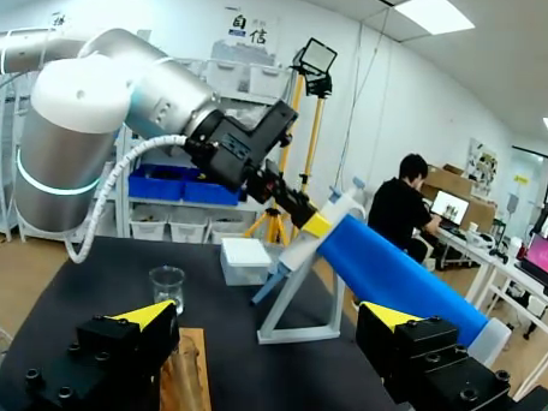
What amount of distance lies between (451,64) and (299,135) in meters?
2.389

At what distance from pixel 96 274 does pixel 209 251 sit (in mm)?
332

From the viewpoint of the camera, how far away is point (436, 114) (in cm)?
280.0

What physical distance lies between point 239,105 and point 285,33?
935mm

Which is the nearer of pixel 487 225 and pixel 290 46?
pixel 290 46

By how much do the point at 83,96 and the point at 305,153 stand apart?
243.0cm

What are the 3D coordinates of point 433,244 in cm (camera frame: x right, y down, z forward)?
(200.4, 46.8, 271.3)

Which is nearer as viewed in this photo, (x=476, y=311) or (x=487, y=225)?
(x=476, y=311)

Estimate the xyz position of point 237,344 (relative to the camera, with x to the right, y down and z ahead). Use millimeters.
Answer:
(-65, 246, 399)

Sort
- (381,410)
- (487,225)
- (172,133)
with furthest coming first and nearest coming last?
(487,225)
(381,410)
(172,133)

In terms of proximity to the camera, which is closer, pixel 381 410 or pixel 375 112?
pixel 381 410

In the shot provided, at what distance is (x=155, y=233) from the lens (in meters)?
1.872

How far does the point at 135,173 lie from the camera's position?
1.861m

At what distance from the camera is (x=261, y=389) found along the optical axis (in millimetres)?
310

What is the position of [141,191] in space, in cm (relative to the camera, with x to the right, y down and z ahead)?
(-97.2, -11.0, 168.4)

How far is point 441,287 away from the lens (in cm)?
17.0

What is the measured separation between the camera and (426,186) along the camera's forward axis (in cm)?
289.9

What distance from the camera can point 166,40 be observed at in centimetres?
183.7

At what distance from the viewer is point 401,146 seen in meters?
2.793

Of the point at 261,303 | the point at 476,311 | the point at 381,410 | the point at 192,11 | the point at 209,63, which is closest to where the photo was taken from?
the point at 476,311

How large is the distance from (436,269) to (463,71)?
8.856ft

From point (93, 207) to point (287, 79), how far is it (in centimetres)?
193.7

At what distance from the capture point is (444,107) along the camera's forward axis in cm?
280.2
